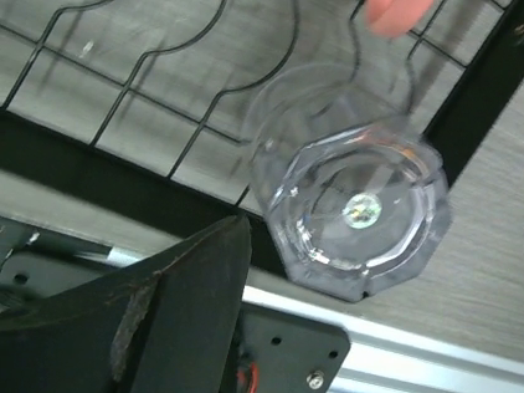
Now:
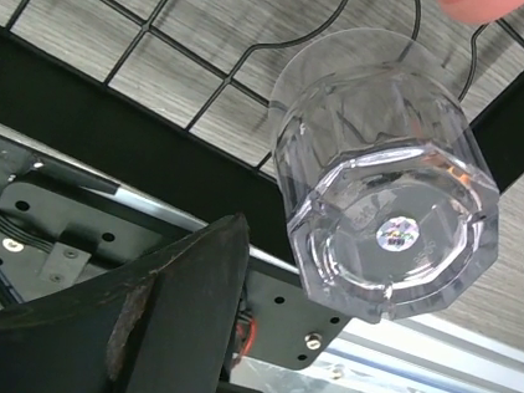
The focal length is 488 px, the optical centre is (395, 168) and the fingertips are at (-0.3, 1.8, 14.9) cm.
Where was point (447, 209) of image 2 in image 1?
[399, 181]
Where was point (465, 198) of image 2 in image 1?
[412, 169]
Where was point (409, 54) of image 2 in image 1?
[354, 80]
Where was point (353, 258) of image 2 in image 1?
[327, 241]
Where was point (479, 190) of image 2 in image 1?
[423, 160]
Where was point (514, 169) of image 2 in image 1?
[459, 162]
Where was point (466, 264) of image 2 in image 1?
[426, 232]
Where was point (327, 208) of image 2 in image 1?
[295, 190]
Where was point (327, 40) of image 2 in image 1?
[281, 79]
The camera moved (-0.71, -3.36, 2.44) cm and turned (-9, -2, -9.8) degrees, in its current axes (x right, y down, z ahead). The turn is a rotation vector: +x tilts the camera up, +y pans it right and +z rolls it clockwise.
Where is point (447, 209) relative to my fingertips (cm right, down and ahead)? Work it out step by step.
Same point in image 1: (399, 181)
Lens distortion: small
Corrected for the turn = (399, 181) rotated by (9, 2, 9.8) degrees = (420, 106)
Shift in y = 106 - 209 = -103 px
Pixels from centre = 106 - 168 = -62 px
Depth = (focal length * move down - pixels from centre * move ahead) / shift = (488 * (-3.36) - (-62) * 2.44) / (-103) = (-1639.68 - (-151.28)) / (-103) = -1488.4 / (-103) = 14.5 cm
Right of the camera = (x - centre x) * depth / focal length = (447 - 395) * 14.5 / 488 = 1.5 cm
Down from the camera = (y - centre y) * depth / focal length = (209 - 168) * 14.5 / 488 = 1.2 cm
From the fingertips = (right, down, depth) - fingertips = (1.5, 1.2, 14.5) - (-0.3, 1.8, 14.9) = (1.8, -0.6, -0.4) cm
If I closed now, would that point be between the fingertips? yes
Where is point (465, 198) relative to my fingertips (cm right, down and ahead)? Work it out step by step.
Same point in image 1: (412, 169)
Lens distortion: small
Corrected for the turn = (412, 169) rotated by (9, 2, 9.8) degrees = (436, 96)
Shift in y = 96 - 198 = -102 px
Pixels from centre = 96 - 168 = -72 px
Depth = (focal length * move down - pixels from centre * move ahead) / shift = (488 * (-3.36) - (-72) * 2.44) / (-102) = (-1639.68 - (-175.68)) / (-102) = -1464 / (-102) = 14.4 cm
Right of the camera = (x - centre x) * depth / focal length = (465 - 395) * 14.4 / 488 = 2.1 cm
Down from the camera = (y - centre y) * depth / focal length = (198 - 168) * 14.4 / 488 = 0.9 cm
From the fingertips = (right, down, depth) - fingertips = (2.1, 0.9, 14.4) - (-0.3, 1.8, 14.9) = (2.4, -0.9, -0.5) cm
If I closed now, would that point be between the fingertips? maybe
